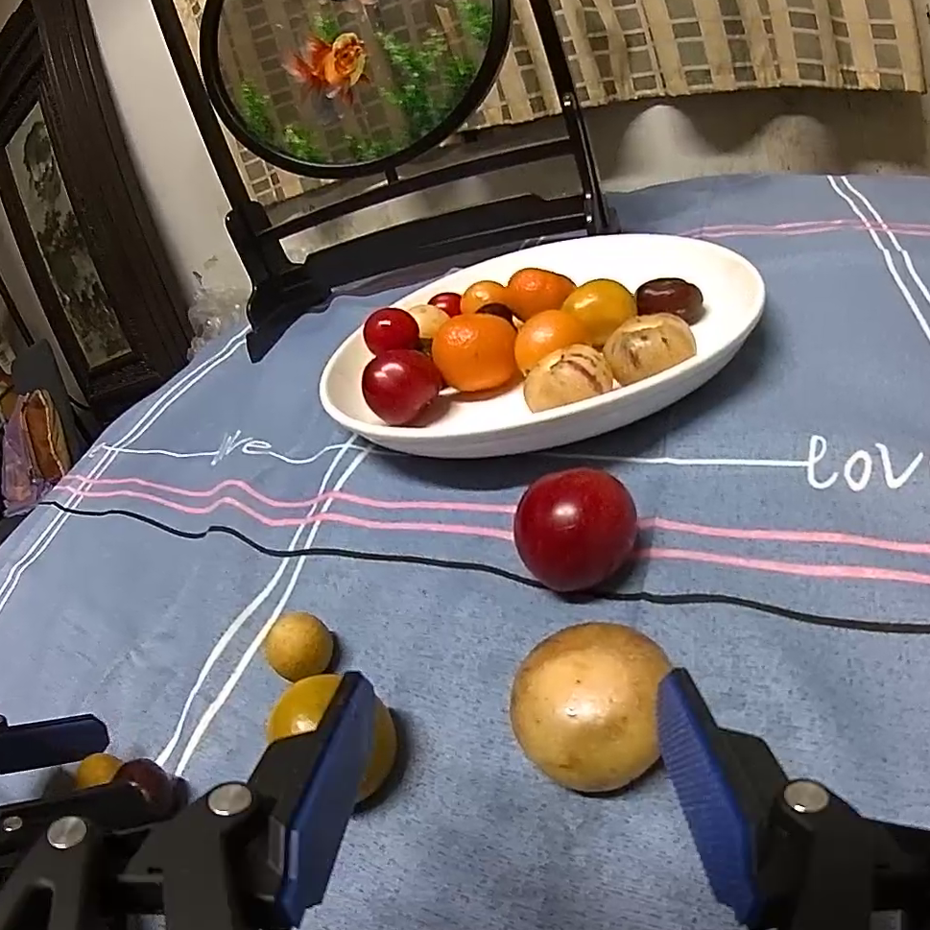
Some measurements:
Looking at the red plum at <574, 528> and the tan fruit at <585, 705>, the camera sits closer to the tan fruit.
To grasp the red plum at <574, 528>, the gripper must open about 4 centimeters.
